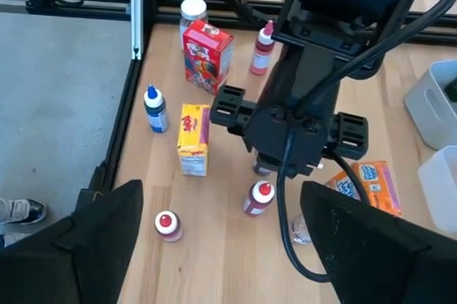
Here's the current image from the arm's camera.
Q1. Along the direction of approach, how far does the yellow cereal box seen at [194, 120] lie ahead of the tips? Answer in a sentence.
A1. The forward distance from the fingertips along the approach axis to the yellow cereal box seen at [194, 120] is 10.9 inches.

Q2. Quick check: fingertips to the orange carton seen at [371, 171], along the approach axis, how far? Answer in a sentence.
A2. The along-axis distance from the fingertips to the orange carton seen at [371, 171] works out to 8.9 inches.

Q3. Which side would I find the orange carton seen at [371, 171] on relative to my fingers, left or right? Answer in a sentence.
A3. The orange carton seen at [371, 171] is positioned to the gripper's right.

Q4. Where does the yellow cereal box seen at [194, 120] sit laterally compared with the fingertips? Answer in a sentence.
A4. The lateral move that lines the hand up with the yellow cereal box seen at [194, 120] is 0.6 inches left.

